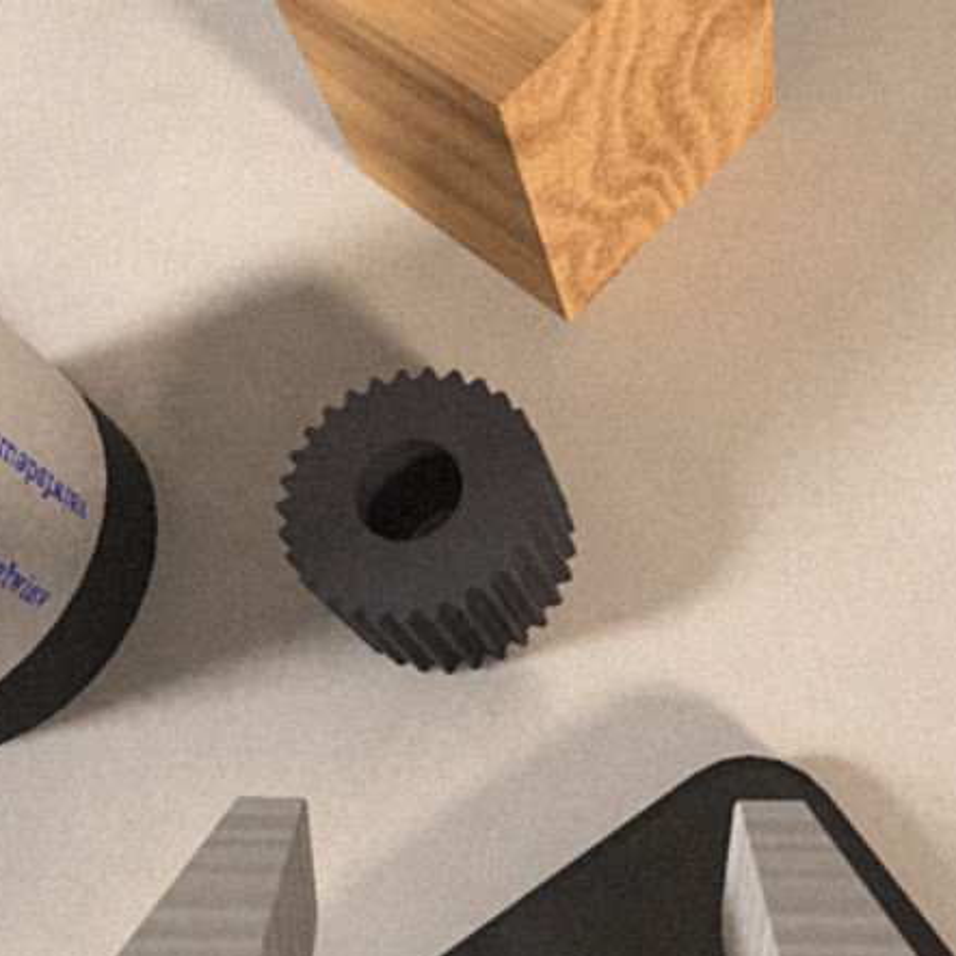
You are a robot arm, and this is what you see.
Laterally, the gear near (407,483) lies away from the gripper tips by 0.015 metres left.
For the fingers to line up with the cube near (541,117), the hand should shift 0.002 metres right.
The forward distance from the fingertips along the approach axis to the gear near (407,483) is 0.054 metres.
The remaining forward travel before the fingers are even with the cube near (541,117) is 0.061 metres.
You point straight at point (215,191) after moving 0.050 metres left and 0.033 metres up.
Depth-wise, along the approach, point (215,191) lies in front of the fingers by 0.114 metres.
